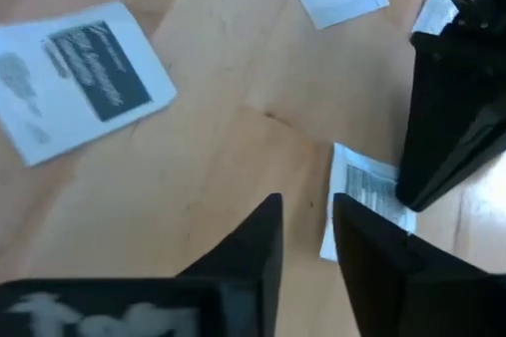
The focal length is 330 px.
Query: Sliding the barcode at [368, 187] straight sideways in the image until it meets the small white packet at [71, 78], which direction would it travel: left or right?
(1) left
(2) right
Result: (1) left
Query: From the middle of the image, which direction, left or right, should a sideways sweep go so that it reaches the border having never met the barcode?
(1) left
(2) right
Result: (1) left
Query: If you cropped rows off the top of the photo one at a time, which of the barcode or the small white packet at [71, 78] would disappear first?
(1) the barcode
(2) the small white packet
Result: (2) the small white packet
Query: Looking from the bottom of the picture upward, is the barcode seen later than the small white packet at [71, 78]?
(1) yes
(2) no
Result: (2) no
